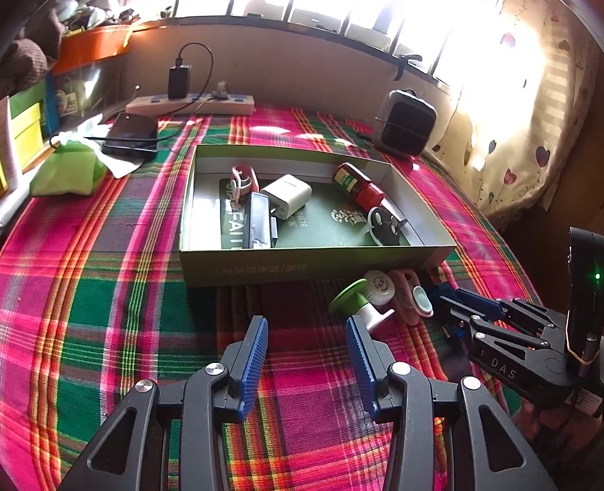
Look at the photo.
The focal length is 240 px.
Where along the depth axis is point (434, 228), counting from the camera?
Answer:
0.237 metres
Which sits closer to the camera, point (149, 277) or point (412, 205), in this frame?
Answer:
point (149, 277)
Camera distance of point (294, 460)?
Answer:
0.091 metres
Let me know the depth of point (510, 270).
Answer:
0.288 metres
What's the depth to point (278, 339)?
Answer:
0.142 metres
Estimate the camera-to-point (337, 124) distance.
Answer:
0.502 metres
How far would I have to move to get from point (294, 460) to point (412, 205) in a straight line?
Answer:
0.274 metres
